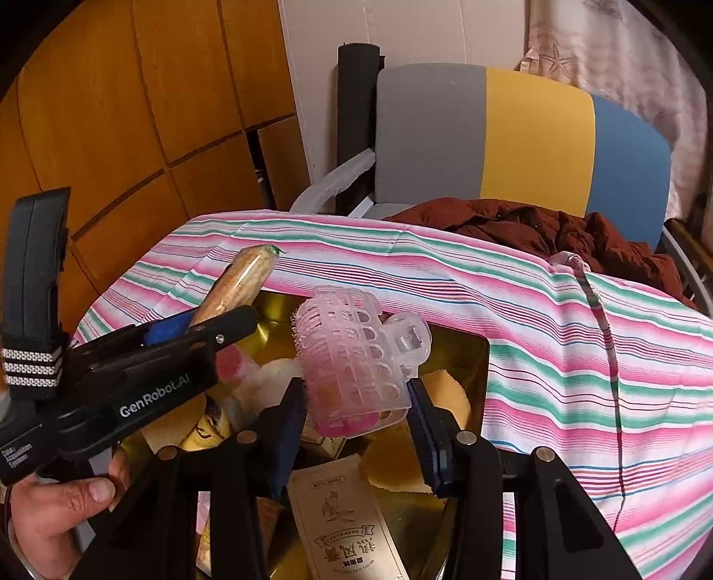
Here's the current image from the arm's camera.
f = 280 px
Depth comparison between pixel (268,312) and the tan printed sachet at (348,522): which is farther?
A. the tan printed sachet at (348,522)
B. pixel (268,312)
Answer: B
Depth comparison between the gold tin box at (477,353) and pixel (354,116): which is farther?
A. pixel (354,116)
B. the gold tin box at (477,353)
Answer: A
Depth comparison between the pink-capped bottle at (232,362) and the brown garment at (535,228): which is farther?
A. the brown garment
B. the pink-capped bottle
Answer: A
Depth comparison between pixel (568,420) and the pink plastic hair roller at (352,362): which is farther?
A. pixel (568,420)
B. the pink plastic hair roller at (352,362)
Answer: A
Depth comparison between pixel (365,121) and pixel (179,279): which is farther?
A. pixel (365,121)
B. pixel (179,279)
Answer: A
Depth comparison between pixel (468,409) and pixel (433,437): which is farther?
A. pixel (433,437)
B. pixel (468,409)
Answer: B
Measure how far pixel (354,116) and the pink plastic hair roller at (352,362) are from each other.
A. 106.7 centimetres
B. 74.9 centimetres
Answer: A
